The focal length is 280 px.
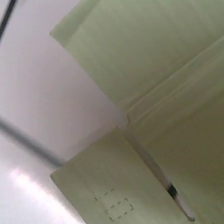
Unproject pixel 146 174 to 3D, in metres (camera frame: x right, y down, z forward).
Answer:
(0.013, 0.024, 0.108)

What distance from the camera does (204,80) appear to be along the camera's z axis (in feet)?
0.33

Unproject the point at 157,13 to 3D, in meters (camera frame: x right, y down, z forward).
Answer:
(0.017, -0.037, 0.106)

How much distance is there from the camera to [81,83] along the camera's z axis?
0.382 feet

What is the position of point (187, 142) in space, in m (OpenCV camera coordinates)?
(0.028, 0.011, 0.103)

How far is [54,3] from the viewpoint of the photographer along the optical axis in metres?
0.12

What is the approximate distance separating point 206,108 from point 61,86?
0.06 metres

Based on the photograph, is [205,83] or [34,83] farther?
[34,83]

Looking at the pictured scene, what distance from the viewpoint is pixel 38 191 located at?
124 millimetres

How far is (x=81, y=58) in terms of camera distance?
0.12 meters

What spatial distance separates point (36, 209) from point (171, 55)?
8.8cm

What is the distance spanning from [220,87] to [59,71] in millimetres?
65

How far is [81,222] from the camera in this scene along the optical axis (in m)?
0.12

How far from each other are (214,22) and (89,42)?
4.8 cm

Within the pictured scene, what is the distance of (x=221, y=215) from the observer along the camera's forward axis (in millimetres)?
100

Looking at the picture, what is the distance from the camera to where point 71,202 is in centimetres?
11.9

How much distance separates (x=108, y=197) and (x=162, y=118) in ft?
0.13

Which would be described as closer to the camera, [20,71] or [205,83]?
[205,83]

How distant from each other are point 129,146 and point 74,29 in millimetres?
53

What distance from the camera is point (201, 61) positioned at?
10.1cm

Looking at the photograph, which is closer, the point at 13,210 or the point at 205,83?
the point at 205,83
